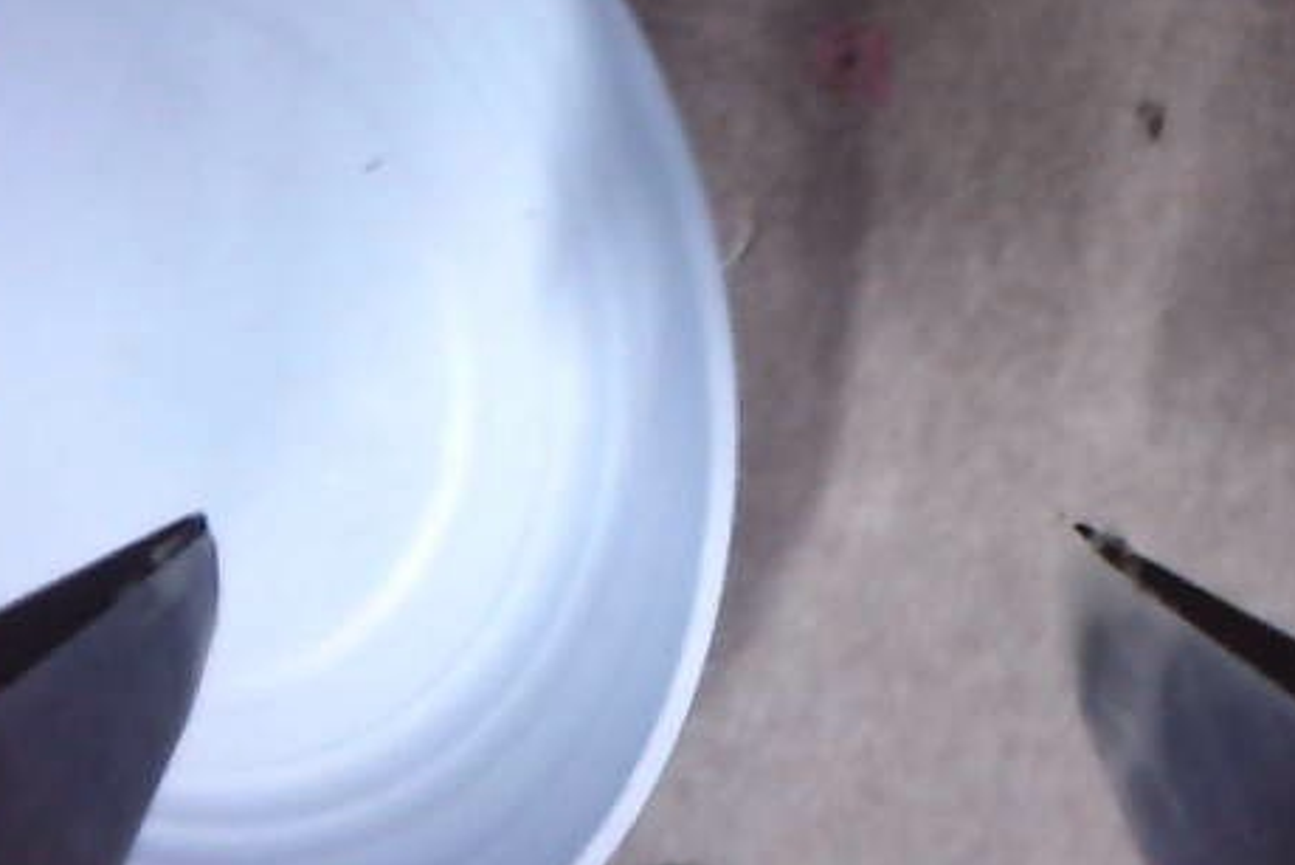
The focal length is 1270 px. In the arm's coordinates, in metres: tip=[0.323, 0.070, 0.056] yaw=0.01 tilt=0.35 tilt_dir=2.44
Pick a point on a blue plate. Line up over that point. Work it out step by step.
Blue plate: at (156, 283)
Going straight down, the gripper lands at: (705, 492)
Gap right in the image ~ -0.092 m
Gap up in the image ~ 0.019 m
Image right, in the arm's axes = (cos(yaw), sin(yaw)) = (cos(0.01), sin(0.01)) = (1.000, 0.010)
Image up, in the arm's axes = (-sin(yaw), cos(yaw)) = (-0.010, 1.000)
Move = gap right * image right + gap up * image up = -0.092 * (1.000, 0.010) + 0.019 * (-0.010, 1.000) = (-0.092, 0.018) m
Goal = tip + move = (0.323, 0.070) + (-0.092, 0.018) = (0.231, 0.088) m
Length of the move = sqrt((-0.092)**2 + 0.018**2) = 0.094 m
Lined up already (within 0.02 m)? 0.094 >= 0.02, so no
